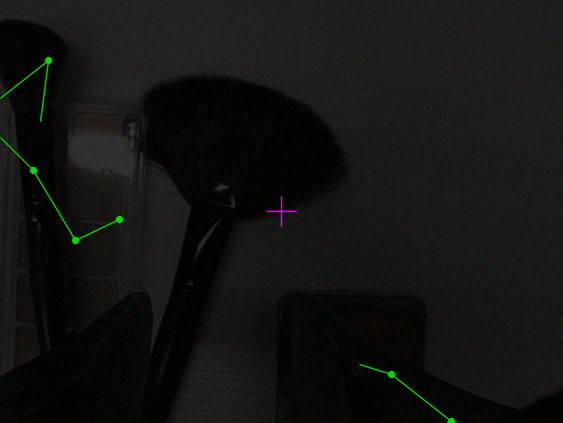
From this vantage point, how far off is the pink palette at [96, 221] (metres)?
0.191

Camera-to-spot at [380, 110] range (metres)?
0.195

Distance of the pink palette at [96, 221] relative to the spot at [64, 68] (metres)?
0.059

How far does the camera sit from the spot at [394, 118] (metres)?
0.195

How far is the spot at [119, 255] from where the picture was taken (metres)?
0.193

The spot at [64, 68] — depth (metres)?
0.194

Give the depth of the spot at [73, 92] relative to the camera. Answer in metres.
0.195

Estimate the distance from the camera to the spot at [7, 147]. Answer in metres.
0.196

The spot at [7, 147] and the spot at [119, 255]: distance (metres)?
0.062

